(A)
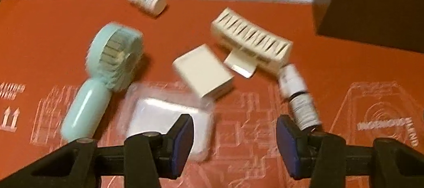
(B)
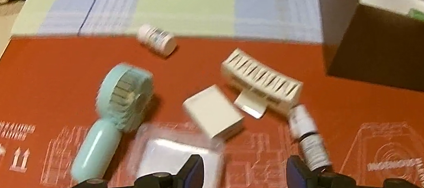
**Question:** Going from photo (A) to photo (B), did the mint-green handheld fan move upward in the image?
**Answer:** no

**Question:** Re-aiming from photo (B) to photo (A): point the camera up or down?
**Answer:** down

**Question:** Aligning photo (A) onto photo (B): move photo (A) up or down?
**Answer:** down

